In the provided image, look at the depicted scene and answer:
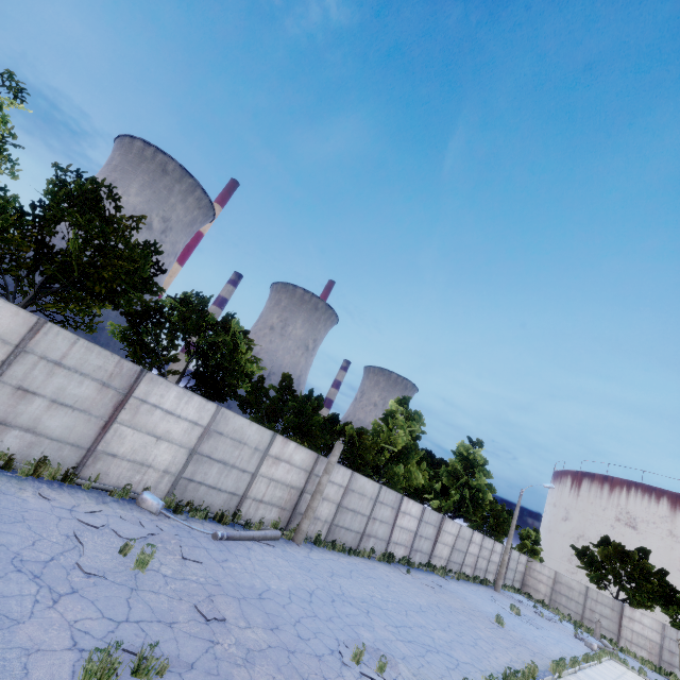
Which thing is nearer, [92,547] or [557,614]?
[92,547]

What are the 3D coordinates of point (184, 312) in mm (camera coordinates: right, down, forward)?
(-8062, -1403, 17609)

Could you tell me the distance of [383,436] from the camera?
2491cm

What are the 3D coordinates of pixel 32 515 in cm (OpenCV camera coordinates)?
(-668, 382, 738)

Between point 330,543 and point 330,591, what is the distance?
530 centimetres

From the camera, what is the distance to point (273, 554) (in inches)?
481

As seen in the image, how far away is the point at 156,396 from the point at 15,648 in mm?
7879

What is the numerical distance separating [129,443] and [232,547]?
479 cm

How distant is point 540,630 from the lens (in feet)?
72.2

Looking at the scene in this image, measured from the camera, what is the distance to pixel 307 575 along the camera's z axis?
11.8 meters

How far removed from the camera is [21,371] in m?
9.34

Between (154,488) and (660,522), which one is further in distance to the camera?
(660,522)

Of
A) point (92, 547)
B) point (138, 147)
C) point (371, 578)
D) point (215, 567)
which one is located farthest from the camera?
point (138, 147)

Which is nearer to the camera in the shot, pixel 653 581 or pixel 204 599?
pixel 204 599

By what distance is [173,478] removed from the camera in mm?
12227

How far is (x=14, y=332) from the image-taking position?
919 cm

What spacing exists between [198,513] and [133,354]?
8.77 m

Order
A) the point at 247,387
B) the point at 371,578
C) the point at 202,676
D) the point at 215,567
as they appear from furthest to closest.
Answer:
the point at 247,387, the point at 371,578, the point at 215,567, the point at 202,676

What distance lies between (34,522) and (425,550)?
23.9 metres

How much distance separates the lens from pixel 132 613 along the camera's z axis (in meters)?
5.94

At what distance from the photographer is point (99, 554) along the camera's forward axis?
7.08 meters

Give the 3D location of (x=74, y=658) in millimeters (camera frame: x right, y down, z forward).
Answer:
(-3588, 4307, 4602)

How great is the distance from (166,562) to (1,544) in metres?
3.27
